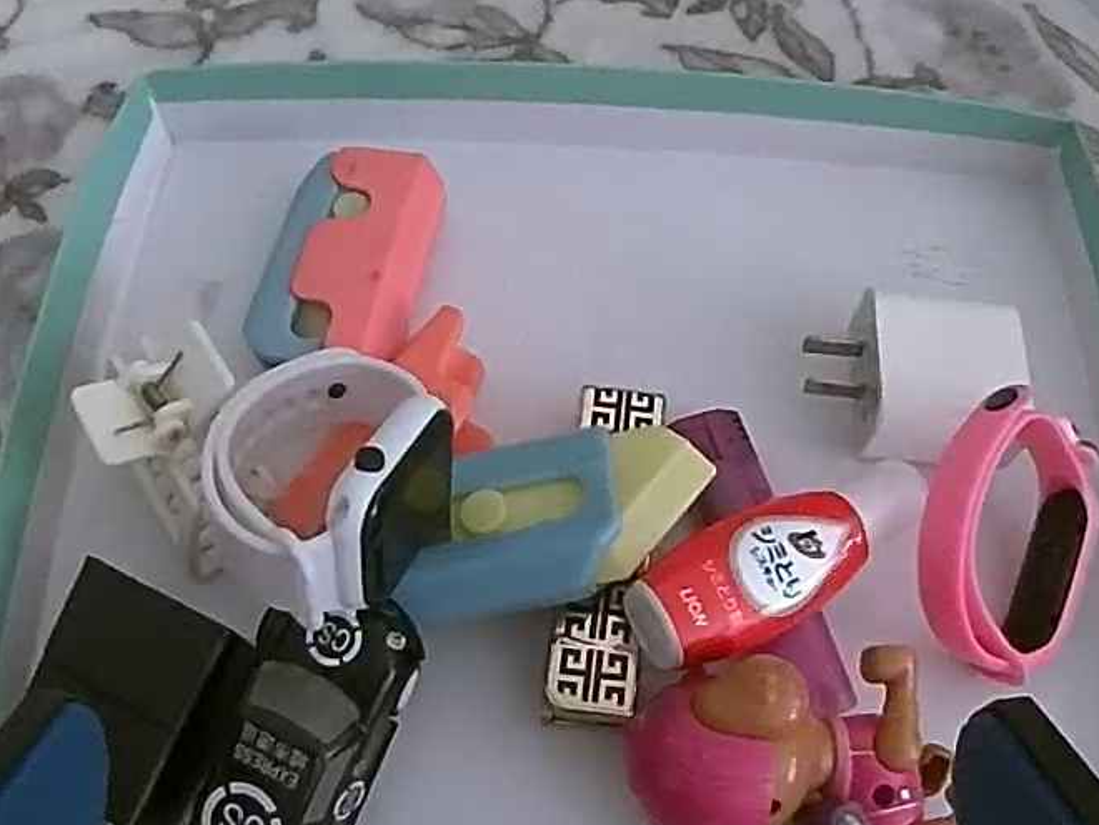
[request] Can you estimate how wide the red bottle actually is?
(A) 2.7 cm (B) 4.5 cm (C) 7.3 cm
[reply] (A)
